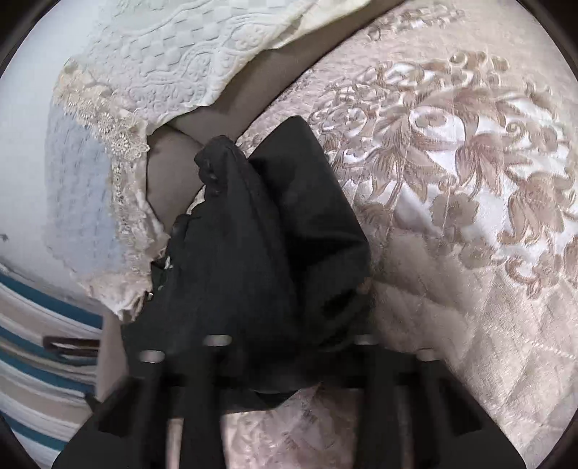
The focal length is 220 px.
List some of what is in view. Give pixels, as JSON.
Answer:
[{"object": "pink bedspread", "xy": [451, 173]}, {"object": "lace-edged cover", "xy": [119, 151]}]

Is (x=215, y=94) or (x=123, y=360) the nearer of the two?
(x=215, y=94)

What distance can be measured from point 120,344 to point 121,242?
0.489m

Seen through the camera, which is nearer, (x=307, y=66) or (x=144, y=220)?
(x=307, y=66)

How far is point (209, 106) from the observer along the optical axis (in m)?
0.281

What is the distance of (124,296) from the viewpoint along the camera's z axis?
54.2cm

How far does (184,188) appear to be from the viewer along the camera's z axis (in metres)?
0.406

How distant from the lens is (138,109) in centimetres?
26.7

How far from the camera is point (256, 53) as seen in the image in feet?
0.701

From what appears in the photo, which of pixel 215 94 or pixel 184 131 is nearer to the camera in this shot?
pixel 215 94

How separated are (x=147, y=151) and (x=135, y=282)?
0.357 metres

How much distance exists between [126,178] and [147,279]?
0.868 feet

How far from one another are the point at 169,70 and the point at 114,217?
32.3 cm

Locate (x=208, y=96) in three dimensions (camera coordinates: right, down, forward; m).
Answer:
(-0.114, -0.210, 0.257)

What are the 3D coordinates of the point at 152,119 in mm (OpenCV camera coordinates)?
(-235, -211, 290)

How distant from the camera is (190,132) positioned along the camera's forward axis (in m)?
0.326

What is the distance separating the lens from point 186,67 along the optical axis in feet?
0.727

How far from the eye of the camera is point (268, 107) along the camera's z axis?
286mm
